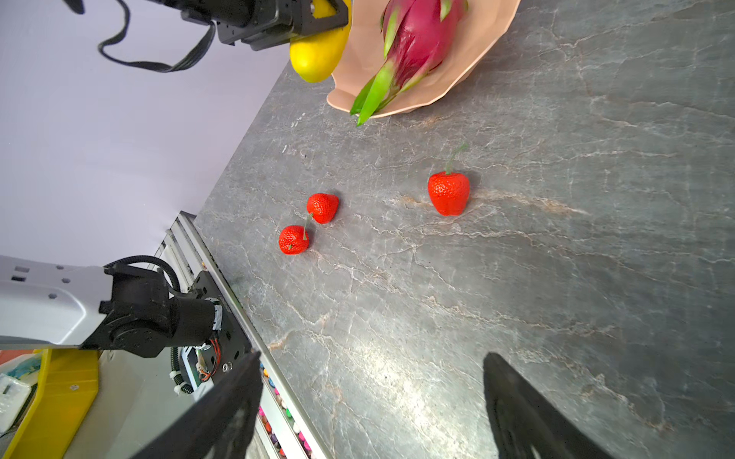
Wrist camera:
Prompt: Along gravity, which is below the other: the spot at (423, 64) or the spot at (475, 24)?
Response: The spot at (475, 24)

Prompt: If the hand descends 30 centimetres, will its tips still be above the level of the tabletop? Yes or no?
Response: No

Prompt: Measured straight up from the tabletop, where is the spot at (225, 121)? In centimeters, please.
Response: Roughly 2.8 centimetres

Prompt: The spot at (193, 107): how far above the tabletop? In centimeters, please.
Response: Roughly 8.8 centimetres

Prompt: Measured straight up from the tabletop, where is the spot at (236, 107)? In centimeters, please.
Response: Roughly 2.5 centimetres

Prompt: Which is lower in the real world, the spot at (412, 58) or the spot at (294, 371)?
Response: The spot at (294, 371)

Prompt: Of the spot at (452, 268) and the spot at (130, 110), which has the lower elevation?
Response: The spot at (452, 268)

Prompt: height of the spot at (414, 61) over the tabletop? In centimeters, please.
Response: Roughly 6.8 centimetres

